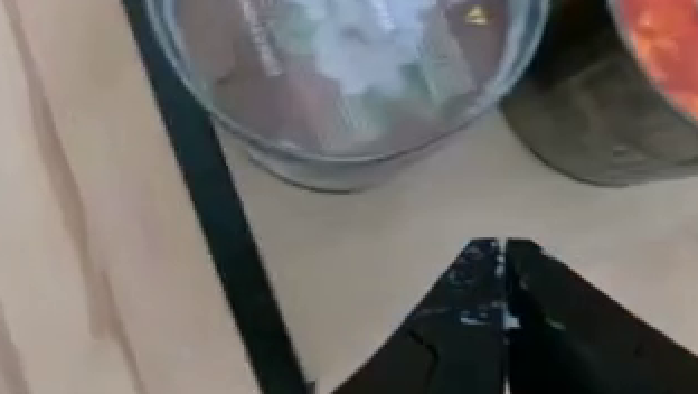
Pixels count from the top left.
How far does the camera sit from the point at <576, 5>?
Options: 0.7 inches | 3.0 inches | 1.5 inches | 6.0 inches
6.0 inches
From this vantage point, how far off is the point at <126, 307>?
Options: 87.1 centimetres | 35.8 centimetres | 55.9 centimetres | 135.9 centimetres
35.8 centimetres
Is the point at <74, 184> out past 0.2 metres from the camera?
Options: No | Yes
Yes
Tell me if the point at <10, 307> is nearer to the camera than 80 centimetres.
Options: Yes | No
Yes
